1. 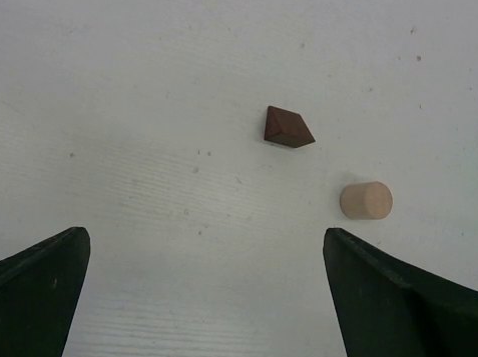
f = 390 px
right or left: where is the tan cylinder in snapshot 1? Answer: right
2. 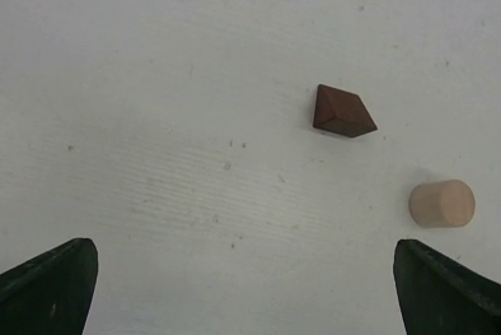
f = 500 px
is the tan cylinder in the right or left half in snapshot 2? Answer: right
